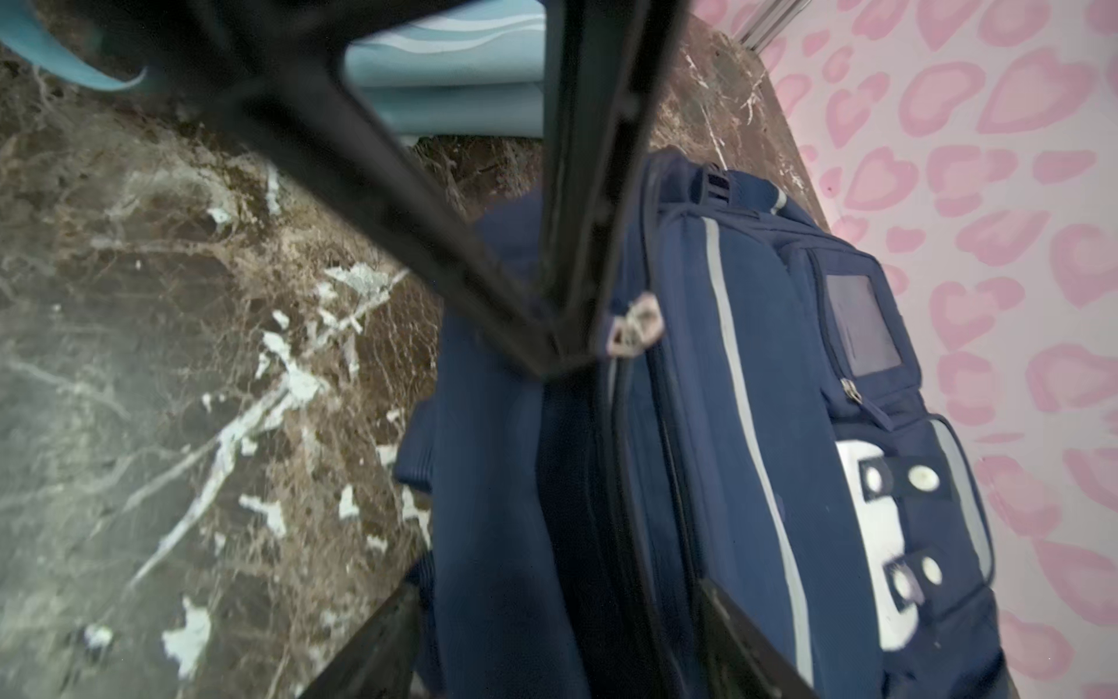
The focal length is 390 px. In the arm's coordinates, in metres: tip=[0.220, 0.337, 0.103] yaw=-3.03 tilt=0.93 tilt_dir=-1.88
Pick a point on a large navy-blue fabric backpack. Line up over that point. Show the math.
Large navy-blue fabric backpack: at (747, 459)
Going straight down, the gripper lands at: (451, 541)
Offset right in the picture ≈ 0.089 m
Offset up in the picture ≈ 0.031 m
Picture right, in the arm's axes = (cos(yaw), sin(yaw)) = (cos(-3.03), sin(-3.03)) = (-0.994, -0.111)
Picture up, in the arm's axes = (-sin(yaw), cos(yaw)) = (0.111, -0.994)
Move = offset right · picture right + offset up · picture up = 0.089 · (-0.994, -0.111) + 0.031 · (0.111, -0.994) = (-0.085, -0.041) m
New position = tip + move = (0.220, 0.337) + (-0.085, -0.041) = (0.135, 0.296) m
Distance to move = √((-0.085)² + (-0.041)²) = 0.094 m
Lined up already (within 0.02 m)? 0.094 ≥ 0.02, so no
